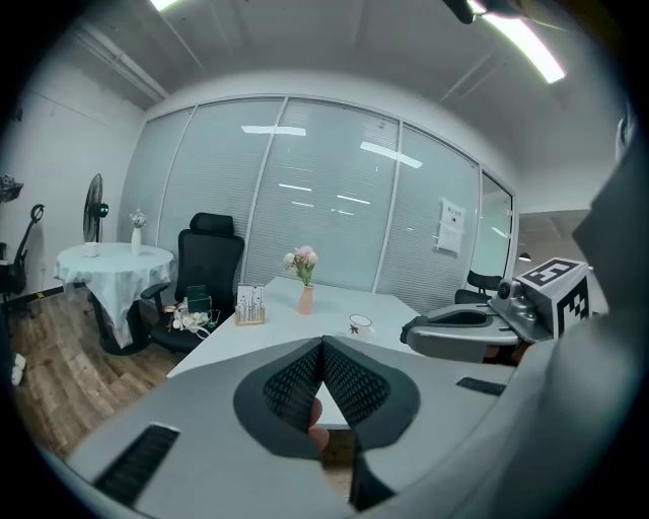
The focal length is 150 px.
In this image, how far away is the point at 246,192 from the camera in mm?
1129

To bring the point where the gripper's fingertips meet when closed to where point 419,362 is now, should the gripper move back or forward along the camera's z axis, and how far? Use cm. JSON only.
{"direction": "back", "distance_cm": 5.4}

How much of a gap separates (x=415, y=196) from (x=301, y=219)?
40.21 inches

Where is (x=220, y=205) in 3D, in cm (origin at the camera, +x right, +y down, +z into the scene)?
(-90.6, -47.1, 113.1)

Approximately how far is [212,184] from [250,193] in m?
0.41

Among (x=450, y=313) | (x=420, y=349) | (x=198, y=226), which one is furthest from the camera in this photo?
(x=198, y=226)

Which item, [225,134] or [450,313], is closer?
[450,313]

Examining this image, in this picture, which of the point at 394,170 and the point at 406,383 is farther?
the point at 394,170

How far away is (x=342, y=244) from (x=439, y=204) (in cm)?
104.0

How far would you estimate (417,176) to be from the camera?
1.18m

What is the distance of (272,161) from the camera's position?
1.11 meters

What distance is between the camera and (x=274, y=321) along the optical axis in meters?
0.55

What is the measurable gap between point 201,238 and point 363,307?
4.151 feet

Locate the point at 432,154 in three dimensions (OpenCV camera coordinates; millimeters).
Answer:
(1067, -1050, 1160)

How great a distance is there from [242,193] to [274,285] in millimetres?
825

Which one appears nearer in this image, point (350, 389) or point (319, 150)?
point (350, 389)

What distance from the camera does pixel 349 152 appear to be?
113.1cm

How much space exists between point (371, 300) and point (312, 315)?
536 mm

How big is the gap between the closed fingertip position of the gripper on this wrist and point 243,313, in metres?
0.49

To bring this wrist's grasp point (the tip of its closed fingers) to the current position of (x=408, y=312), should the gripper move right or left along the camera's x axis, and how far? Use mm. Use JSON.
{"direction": "right", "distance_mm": 524}

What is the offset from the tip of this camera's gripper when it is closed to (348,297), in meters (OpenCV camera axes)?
(0.149, 0.207, 0.910)

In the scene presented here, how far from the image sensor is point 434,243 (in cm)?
125.7

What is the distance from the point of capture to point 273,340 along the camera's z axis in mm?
439

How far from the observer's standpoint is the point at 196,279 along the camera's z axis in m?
0.94

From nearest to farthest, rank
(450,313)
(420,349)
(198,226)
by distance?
(420,349), (450,313), (198,226)

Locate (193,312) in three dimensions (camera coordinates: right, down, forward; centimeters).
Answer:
(-81.6, 32.9, 74.2)

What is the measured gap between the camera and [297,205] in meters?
1.17
